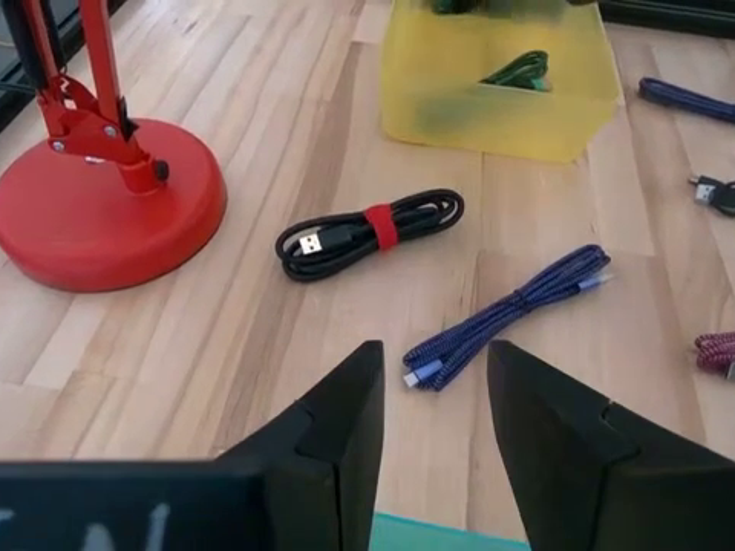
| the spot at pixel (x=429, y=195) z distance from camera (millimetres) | 349 |
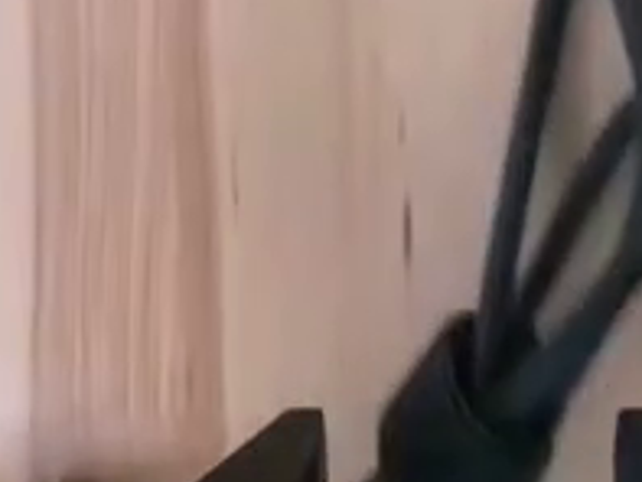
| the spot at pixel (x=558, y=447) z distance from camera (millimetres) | 124 |
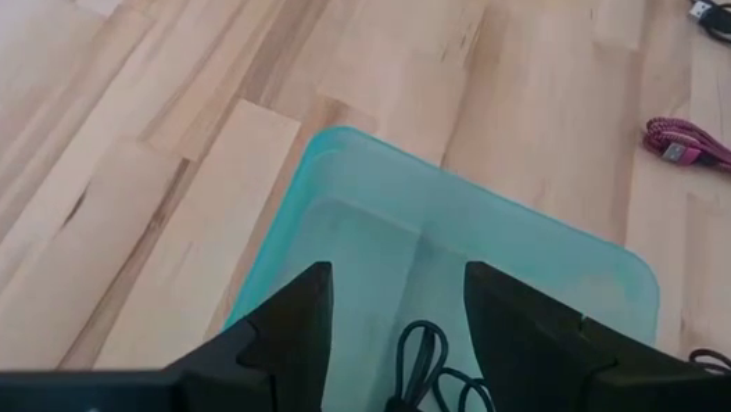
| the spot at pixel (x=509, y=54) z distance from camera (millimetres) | 343 |
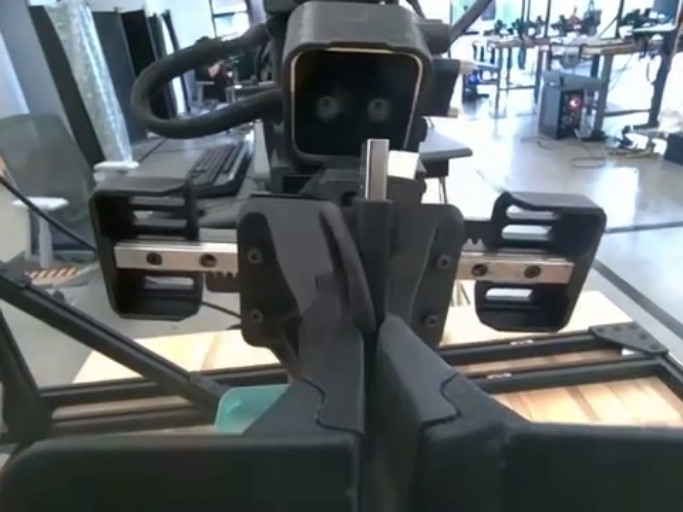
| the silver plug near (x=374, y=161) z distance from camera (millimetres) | 115 |
